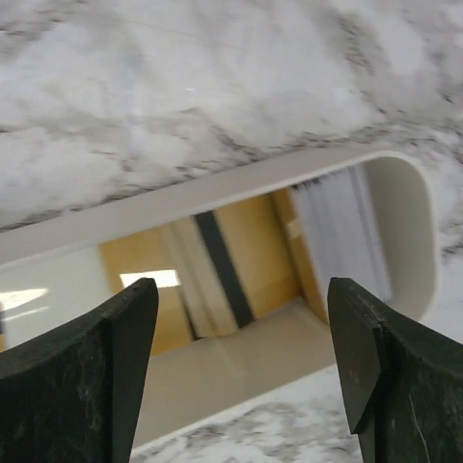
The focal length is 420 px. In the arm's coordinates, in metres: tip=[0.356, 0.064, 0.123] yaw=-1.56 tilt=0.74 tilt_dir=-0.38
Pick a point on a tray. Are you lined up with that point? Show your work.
Tray: pixel (419, 242)
Spot straight below the gripper: (192, 232)
Offset right in the image ≈ 0.114 m
Offset up in the image ≈ -0.003 m
Image right, in the arm's axes = (cos(yaw), sin(yaw)) = (cos(-1.56), sin(-1.56)) = (0.011, -1.000)
Image up, in the arm's axes = (-sin(yaw), cos(yaw)) = (1.000, 0.011)
Move = offset right · image right + offset up · image up = 0.114 · (0.011, -1.000) + (-0.003) · (1.000, 0.011) = (-0.002, -0.114) m
Goal = tip + move = (0.356, 0.064) + (-0.002, -0.114) = (0.354, -0.050) m
Distance to move = √((-0.002)² + (-0.114)²) = 0.114 m
Lined up (within 0.02 m)? 0.114 ≥ 0.02, so no
